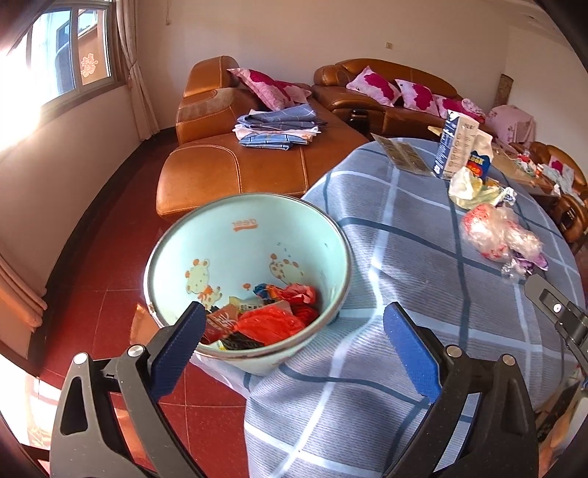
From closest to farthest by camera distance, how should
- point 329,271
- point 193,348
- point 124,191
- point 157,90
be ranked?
1. point 193,348
2. point 329,271
3. point 124,191
4. point 157,90

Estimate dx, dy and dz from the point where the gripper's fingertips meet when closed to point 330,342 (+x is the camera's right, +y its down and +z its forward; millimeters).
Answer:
(34, 58, 63)

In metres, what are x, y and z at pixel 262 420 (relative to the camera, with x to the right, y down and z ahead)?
(-0.036, 0.204, 0.199)

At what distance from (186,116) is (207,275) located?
3.399 feet

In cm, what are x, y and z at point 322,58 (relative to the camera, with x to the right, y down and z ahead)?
(30.9, -204.1, 190.4)

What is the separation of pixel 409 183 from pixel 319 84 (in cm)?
229.6

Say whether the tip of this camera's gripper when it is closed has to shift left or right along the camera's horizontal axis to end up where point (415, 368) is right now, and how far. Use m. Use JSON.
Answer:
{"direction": "right", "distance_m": 0.047}

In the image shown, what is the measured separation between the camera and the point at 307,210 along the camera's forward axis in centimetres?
28.1

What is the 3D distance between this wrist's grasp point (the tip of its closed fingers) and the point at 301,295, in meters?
0.192

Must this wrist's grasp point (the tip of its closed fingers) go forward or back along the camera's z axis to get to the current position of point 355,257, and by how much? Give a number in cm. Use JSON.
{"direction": "forward", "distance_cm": 9.3}

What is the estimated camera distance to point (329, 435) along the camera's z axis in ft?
0.527

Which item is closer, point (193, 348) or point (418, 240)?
point (193, 348)

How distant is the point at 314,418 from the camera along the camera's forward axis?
185 millimetres

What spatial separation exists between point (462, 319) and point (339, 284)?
126 mm

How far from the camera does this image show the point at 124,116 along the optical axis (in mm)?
1498

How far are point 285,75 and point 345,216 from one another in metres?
2.524

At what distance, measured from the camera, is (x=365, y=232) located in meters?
0.231

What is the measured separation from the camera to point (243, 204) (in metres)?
0.304

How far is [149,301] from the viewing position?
180 millimetres

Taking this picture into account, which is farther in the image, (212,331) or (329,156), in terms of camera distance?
(329,156)

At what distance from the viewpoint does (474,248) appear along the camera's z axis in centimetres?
22.6

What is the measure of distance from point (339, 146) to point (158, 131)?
2.245m

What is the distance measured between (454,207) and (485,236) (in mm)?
104

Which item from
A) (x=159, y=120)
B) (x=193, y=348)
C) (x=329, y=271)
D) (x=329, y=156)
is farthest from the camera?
(x=159, y=120)

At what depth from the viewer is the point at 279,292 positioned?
0.329 m

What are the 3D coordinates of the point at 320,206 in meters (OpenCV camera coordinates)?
(0.038, -0.052, 0.327)

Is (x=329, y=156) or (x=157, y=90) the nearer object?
(x=329, y=156)
